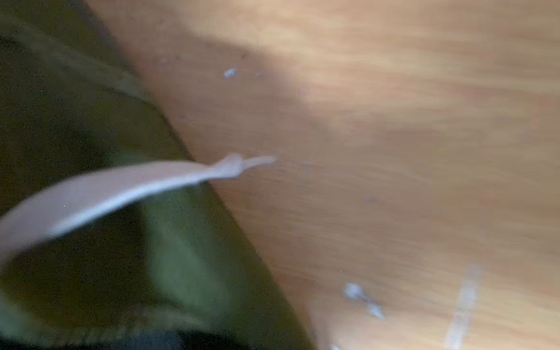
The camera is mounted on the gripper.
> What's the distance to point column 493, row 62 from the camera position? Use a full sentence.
Seen from the camera, point column 493, row 62 lies at a depth of 13.6cm.
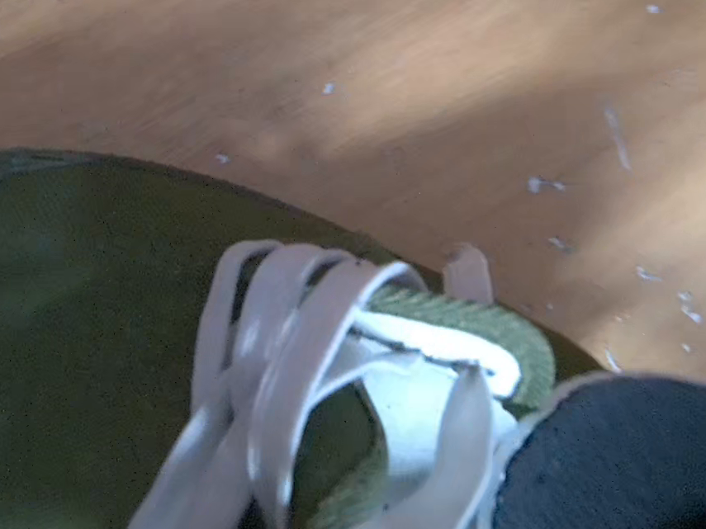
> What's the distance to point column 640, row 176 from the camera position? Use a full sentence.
Seen from the camera, point column 640, row 176 lies at a depth of 24.9cm.
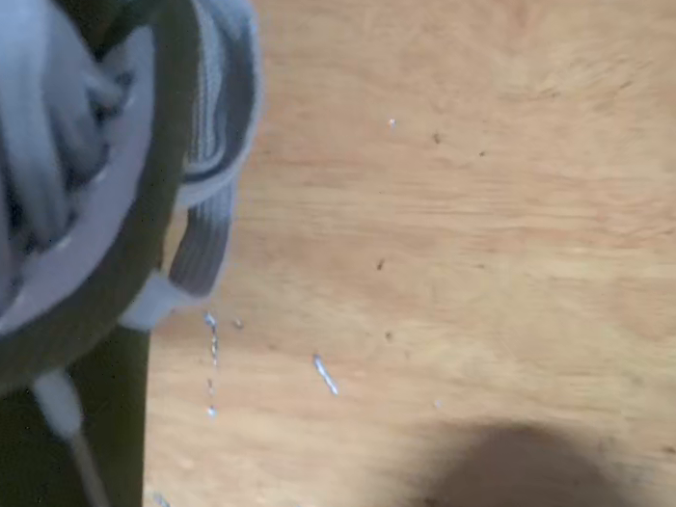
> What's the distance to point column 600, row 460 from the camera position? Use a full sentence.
Seen from the camera, point column 600, row 460 lies at a depth of 19.7cm.
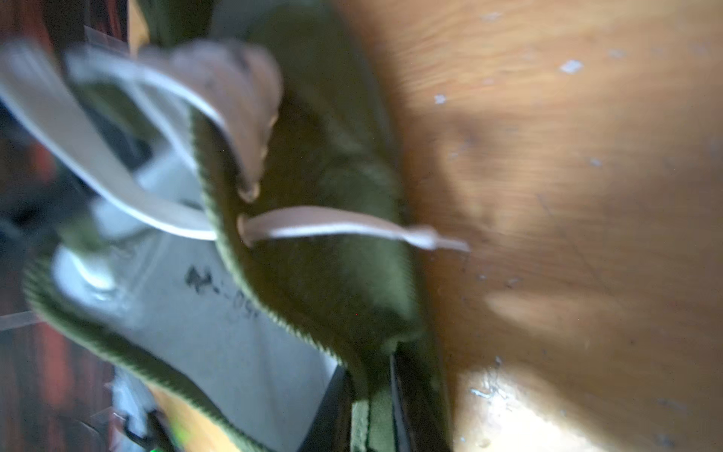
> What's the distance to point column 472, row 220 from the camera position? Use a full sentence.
Seen from the camera, point column 472, row 220 lies at a depth of 10.5cm.
